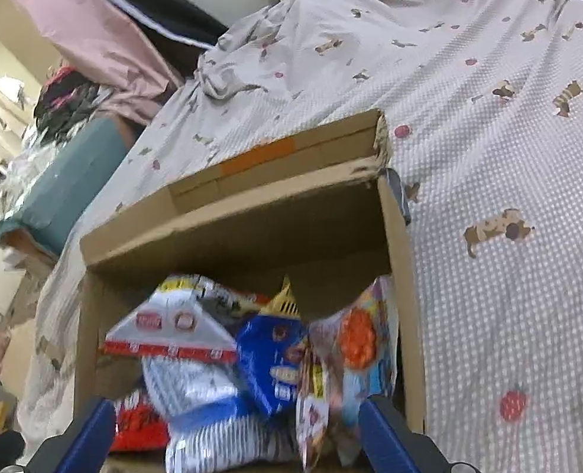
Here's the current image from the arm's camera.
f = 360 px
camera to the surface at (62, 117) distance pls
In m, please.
0.834 meters
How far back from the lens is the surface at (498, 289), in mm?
270 millimeters
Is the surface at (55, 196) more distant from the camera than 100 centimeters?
No
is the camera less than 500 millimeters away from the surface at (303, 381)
Yes
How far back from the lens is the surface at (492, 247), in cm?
29.8 centimeters
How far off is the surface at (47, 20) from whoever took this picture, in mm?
783 millimeters
